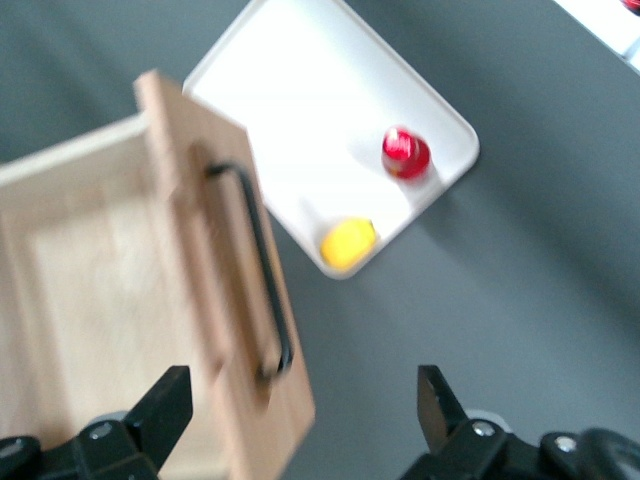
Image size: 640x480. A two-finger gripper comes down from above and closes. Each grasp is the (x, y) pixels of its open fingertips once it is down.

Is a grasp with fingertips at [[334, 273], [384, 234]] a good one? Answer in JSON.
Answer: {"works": true}

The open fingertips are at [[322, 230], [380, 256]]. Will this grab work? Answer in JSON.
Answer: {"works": true}

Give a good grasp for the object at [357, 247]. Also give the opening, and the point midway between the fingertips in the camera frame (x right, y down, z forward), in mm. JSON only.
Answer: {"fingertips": [[333, 223], [368, 263]], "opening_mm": 73, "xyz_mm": [36, 3, 530]}

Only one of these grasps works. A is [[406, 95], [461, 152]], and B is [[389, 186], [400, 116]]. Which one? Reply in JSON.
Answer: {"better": "B", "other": "misses"}

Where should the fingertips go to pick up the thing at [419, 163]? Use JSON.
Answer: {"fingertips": [[403, 187], [404, 115]]}

